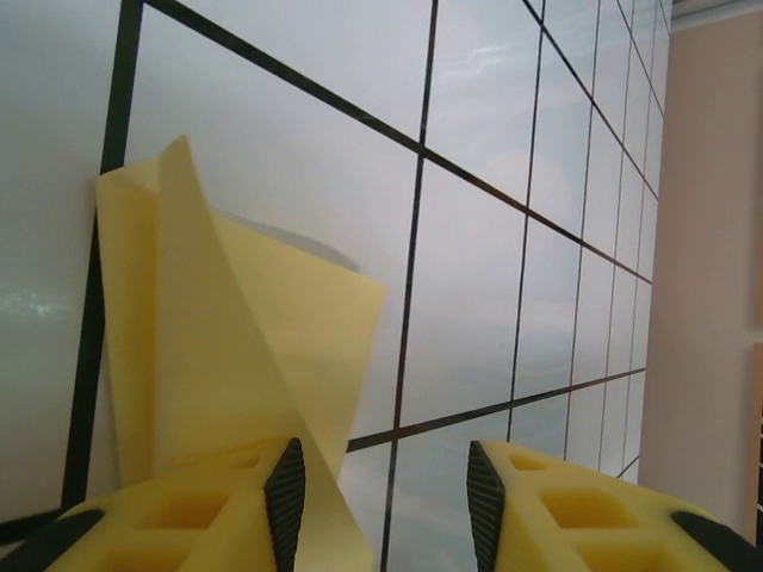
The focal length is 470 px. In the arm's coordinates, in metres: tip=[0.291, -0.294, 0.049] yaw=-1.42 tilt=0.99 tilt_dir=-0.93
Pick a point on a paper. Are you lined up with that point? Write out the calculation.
Paper: pixel (268, 333)
Going straight down, the gripper lands at: (259, 421)
Offset right in the image ≈ -0.002 m
Offset up in the image ≈ 0.023 m
Image right, in the arm's axes = (cos(yaw), sin(yaw)) = (cos(-1.42), sin(-1.42)) = (0.150, -0.989)
Image up, in the arm's axes = (-sin(yaw), cos(yaw)) = (0.989, 0.150)
Move = offset right · image right + offset up · image up = -0.002 · (0.150, -0.989) + 0.023 · (0.989, 0.150) = (0.022, 0.005) m
Goal = tip + move = (0.291, -0.294) + (0.022, 0.005) = (0.313, -0.289) m
Distance to move = √(0.022² + 0.005²) = 0.023 m
Lined up (within 0.02 m)? 0.023 ≥ 0.02, so no
